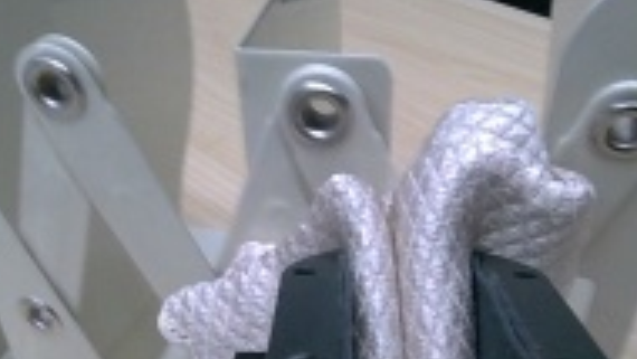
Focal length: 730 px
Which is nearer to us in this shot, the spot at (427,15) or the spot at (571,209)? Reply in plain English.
Pretty sure it's the spot at (571,209).
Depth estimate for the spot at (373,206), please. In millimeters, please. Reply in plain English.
Somewhere near 86 mm.
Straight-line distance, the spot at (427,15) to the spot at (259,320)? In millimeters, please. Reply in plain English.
Approximately 467 mm.
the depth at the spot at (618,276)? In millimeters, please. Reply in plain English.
I'd say 100 mm.
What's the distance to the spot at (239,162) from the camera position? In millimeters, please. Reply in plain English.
371 mm from the camera.
